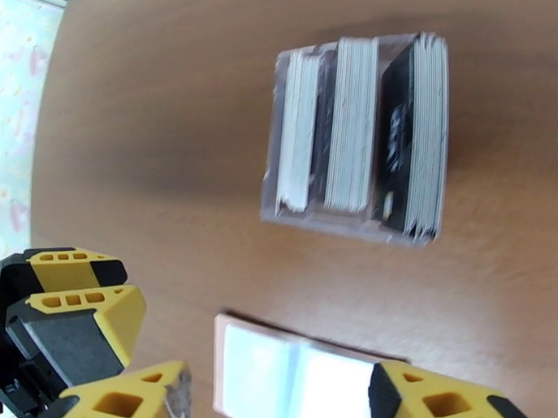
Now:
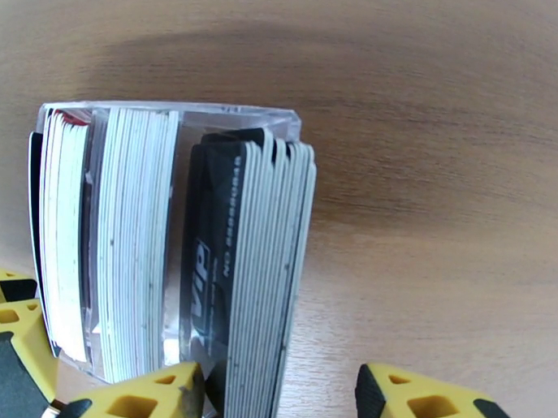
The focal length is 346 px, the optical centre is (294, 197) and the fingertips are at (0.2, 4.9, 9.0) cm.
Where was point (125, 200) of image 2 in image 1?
[352, 82]
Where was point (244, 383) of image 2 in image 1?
[421, 181]
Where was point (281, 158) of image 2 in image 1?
[428, 47]
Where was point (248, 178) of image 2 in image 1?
[416, 57]
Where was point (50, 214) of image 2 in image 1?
[294, 104]
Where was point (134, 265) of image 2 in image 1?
[357, 114]
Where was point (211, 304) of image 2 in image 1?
[401, 140]
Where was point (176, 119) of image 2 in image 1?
[376, 42]
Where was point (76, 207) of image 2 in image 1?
[313, 100]
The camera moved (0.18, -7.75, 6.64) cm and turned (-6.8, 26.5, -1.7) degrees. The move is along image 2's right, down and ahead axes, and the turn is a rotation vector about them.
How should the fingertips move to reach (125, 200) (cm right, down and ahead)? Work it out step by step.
Same point in image 1: (352, 82)
Lens distortion: small
With the camera's turn undone = (352, 82) rotated by (6.8, -26.5, 1.7) degrees = (191, 29)
Disparity in y = 29 - 200 = -171 px
Pixels from centre = 29 - 197 = -168 px
Depth = (focal length · move down - pixels from centre · move ahead) / disparity = (346 · (-7.75) - (-168) · 6.64) / (-171) = (-2681.5 - (-1115.52)) / (-171) = -1565.98 / (-171) = 9.2 cm
Right of the camera ≈ -4.9 cm
Down from the camera ≈ 0.1 cm
Offset = (right, down, depth) - fingertips = (-4.9, 0.1, 9.2) - (0.2, 4.9, 9.0) = (-5.1, -4.8, 0.2) cm
If I closed now, would that point be between the fingertips? no
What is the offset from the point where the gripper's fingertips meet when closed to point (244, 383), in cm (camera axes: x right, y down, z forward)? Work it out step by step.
Same point in image 1: (421, 181)
Lens distortion: too large to triangulate
Depth ≈ 7.8 cm
Right of the camera ≈ -1.3 cm
Down from the camera ≈ 4.8 cm
Offset = (right, down, depth) - fingertips = (-1.3, 4.8, 7.8) - (0.2, 4.9, 9.0) = (-1.5, -0.1, -1.2) cm
If I closed now, would that point be between the fingertips? yes
